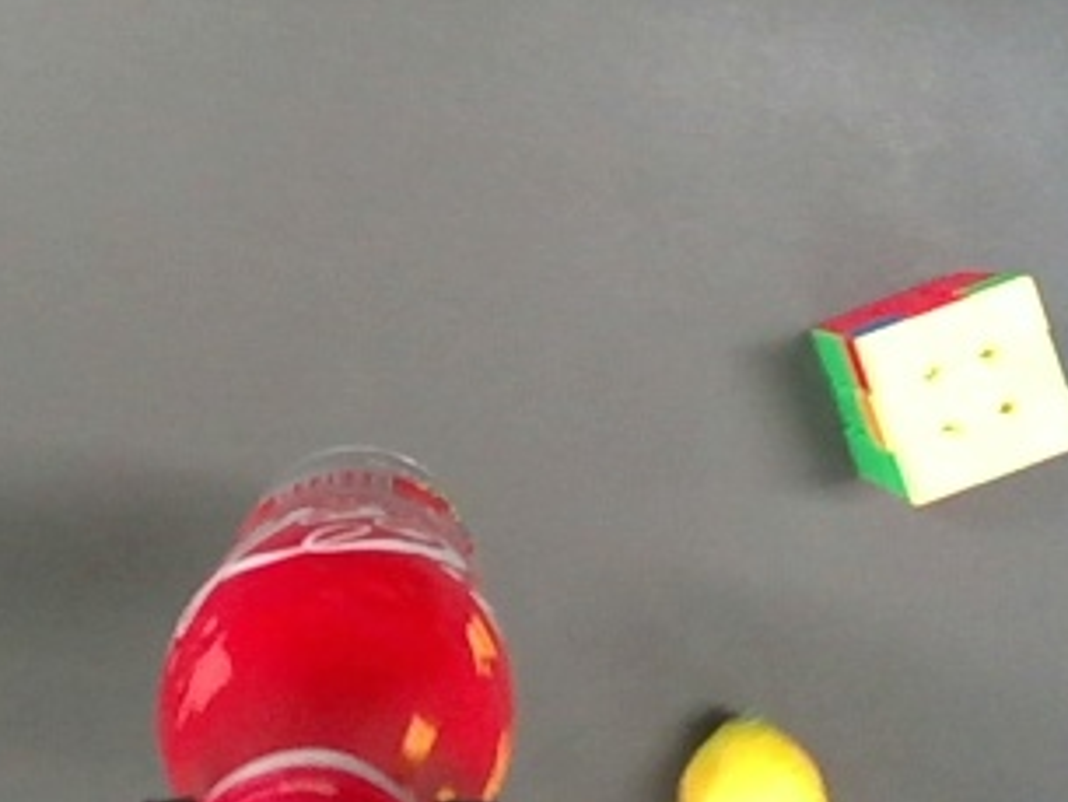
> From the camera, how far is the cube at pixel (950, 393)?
It's about 38 cm away.
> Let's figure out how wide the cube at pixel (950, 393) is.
About 6 cm across.
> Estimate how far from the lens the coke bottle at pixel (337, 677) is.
The depth is 16 cm.
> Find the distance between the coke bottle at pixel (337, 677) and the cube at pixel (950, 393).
I'd say 27 cm.
